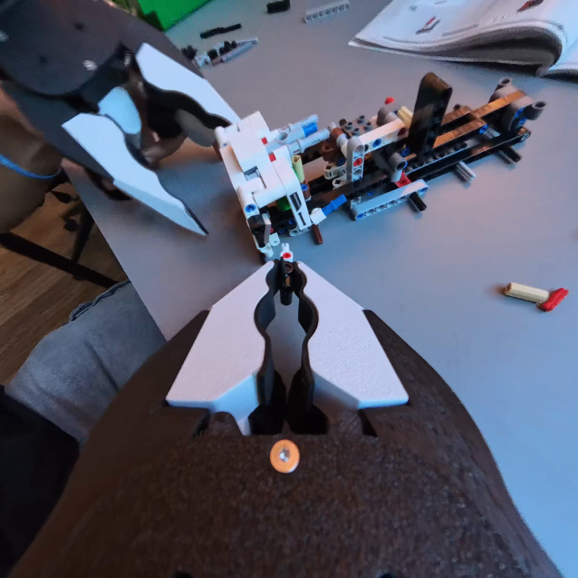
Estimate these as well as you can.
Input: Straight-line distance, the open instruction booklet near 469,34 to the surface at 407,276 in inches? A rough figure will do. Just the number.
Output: 9
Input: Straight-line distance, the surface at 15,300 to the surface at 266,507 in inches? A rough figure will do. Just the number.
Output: 75
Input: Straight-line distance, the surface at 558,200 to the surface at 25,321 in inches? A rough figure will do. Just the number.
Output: 73
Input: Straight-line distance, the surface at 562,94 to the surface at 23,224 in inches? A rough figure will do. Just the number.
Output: 90
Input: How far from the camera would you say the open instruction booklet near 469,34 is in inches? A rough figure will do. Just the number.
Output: 8
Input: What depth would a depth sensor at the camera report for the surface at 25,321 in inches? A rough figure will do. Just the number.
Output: 48
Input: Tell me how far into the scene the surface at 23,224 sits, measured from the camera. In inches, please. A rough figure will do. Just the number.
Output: 59
